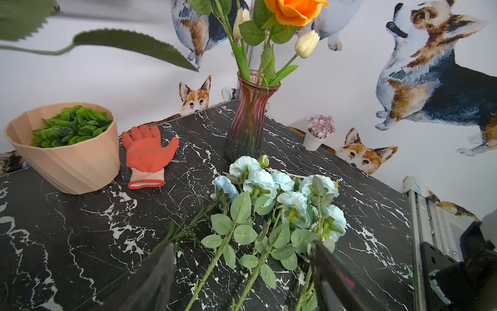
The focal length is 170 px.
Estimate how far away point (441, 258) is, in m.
0.382
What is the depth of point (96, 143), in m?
0.285
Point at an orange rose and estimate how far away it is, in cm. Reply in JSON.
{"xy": [295, 12], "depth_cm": 19.6}
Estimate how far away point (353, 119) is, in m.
0.596
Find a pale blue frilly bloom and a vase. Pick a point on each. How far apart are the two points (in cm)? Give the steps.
Pale blue frilly bloom: pixel (246, 163), depth ≈ 40.6 cm
Vase: pixel (244, 137), depth ≈ 42.4 cm
Difference across the image ≈ 5.8 cm
Depth difference = 42.4 - 40.6 = 1.8 cm
Total distance = √(difference across the image² + depth difference²) = √(5.8² + 1.8²) = 6.1 cm
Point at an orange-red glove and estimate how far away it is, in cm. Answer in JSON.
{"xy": [147, 158], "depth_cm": 39.8}
